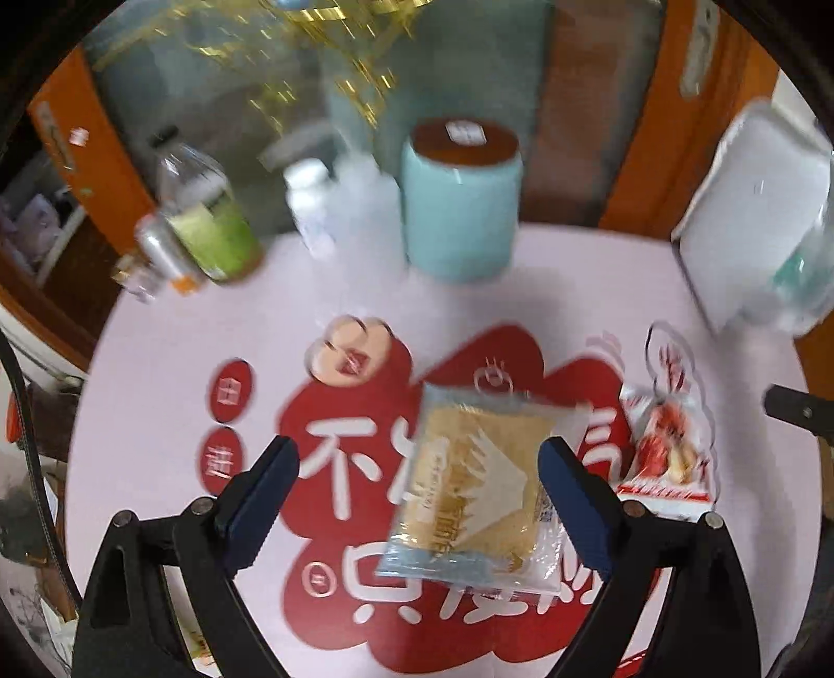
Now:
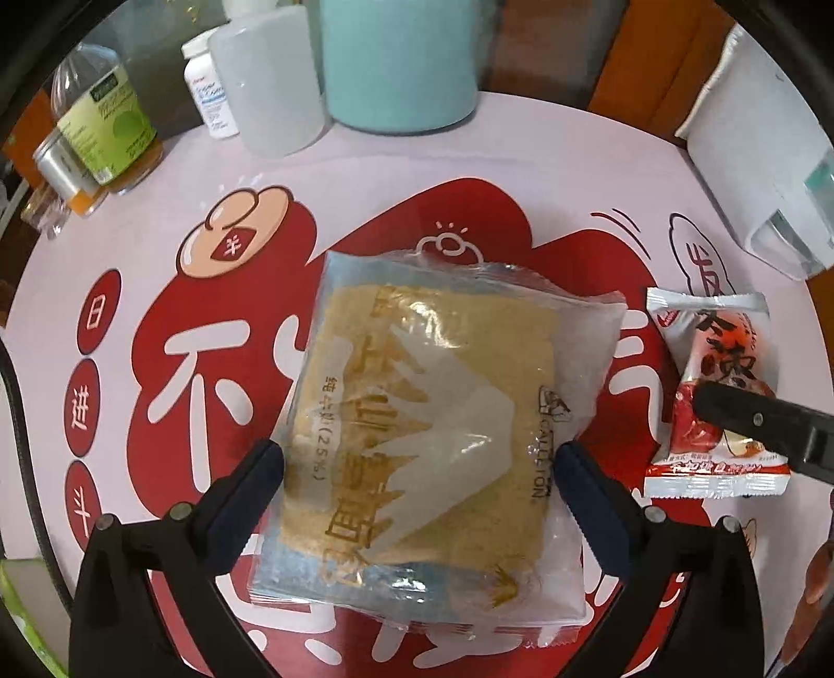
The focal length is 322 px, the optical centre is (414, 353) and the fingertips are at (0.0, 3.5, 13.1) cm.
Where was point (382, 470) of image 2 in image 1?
[461, 503]
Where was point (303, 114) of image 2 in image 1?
[394, 264]
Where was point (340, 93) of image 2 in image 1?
[420, 250]
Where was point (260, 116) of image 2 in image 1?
[362, 262]
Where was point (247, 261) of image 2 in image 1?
[367, 378]
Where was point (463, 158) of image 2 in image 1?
[504, 301]
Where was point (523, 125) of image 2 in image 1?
[547, 263]
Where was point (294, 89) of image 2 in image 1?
[389, 246]
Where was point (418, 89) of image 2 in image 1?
[476, 254]
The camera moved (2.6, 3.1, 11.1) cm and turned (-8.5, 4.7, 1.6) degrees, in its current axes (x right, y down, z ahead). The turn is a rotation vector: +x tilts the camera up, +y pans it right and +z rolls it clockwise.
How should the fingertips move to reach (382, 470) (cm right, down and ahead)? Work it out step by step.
Same point in image 1: (461, 503)
Lens distortion: too large to triangulate
Depth ≈ 9.4 cm
Right of the camera ≈ -1.0 cm
Down from the camera ≈ 3.6 cm
Offset = (right, down, depth) - fingertips = (-1.0, 3.6, 9.4) - (0.0, 3.5, 13.1) = (-1.0, 0.1, -3.7) cm
Between the fingers? maybe
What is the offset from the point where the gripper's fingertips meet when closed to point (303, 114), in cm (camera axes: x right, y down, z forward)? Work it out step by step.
Same point in image 1: (394, 264)
Lens distortion: too large to triangulate
Depth ≈ 15.9 cm
Right of the camera ≈ -7.3 cm
Down from the camera ≈ -15.7 cm
Offset = (right, down, depth) - fingertips = (-7.3, -15.7, 15.9) - (0.0, 3.5, 13.1) = (-7.3, -19.2, 2.8) cm
Between the fingers? no
